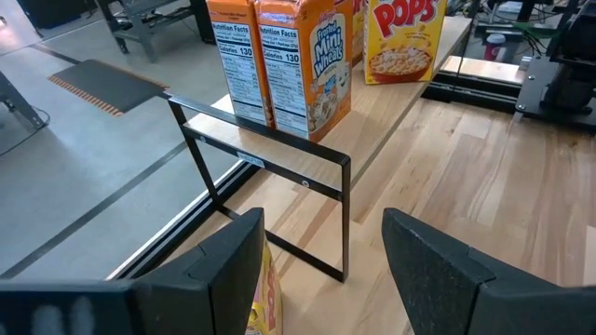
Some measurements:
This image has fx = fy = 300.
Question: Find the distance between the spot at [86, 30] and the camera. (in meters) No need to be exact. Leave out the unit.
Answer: 4.13

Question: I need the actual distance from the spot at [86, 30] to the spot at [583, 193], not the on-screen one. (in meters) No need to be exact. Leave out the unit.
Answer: 5.38

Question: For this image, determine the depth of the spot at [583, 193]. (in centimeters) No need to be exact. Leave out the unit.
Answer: 38

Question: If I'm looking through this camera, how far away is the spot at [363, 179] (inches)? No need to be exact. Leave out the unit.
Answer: 17

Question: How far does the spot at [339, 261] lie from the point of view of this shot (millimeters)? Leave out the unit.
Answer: 350

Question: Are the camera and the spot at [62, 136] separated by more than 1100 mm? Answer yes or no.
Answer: Yes

